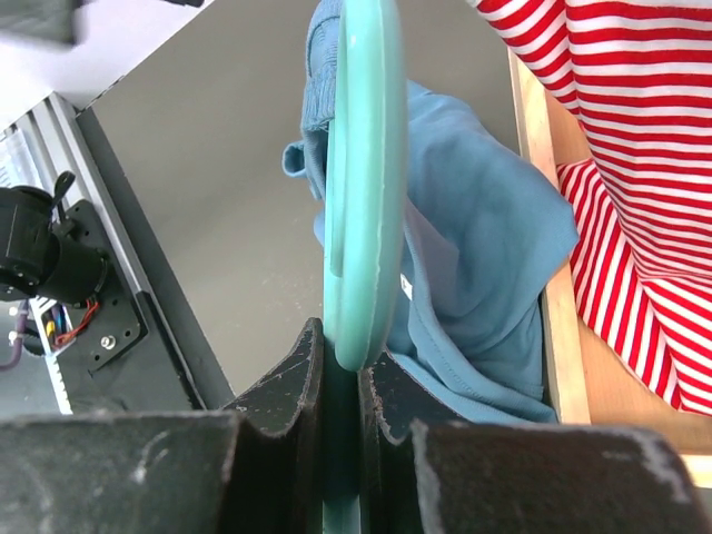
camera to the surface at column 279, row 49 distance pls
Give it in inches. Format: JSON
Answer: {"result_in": 19.3}
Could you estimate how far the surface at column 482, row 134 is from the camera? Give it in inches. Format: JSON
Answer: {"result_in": 13.2}
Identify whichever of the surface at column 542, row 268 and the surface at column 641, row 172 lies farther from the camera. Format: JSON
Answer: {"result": "surface at column 542, row 268"}
